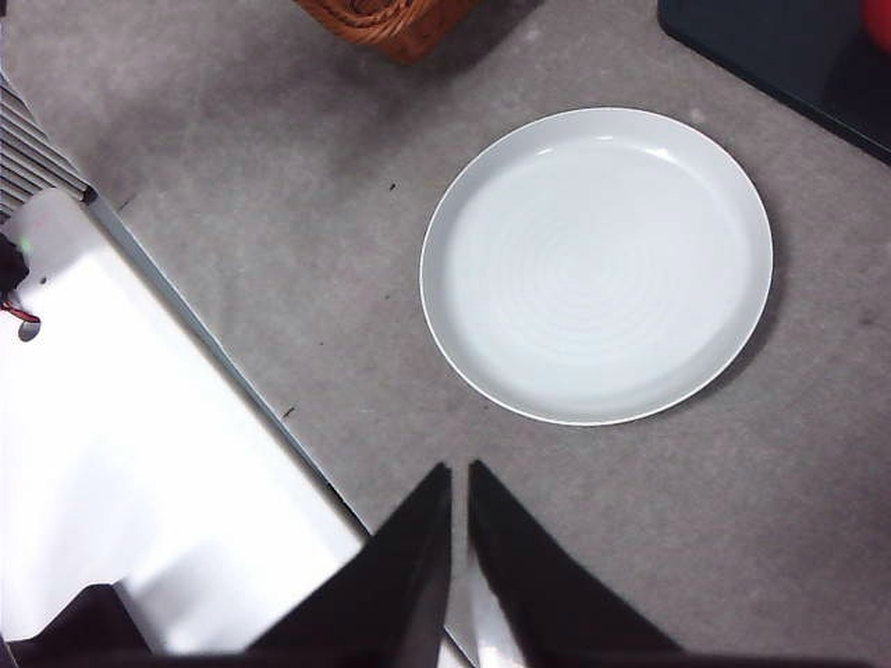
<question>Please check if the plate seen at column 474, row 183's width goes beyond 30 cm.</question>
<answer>No.</answer>
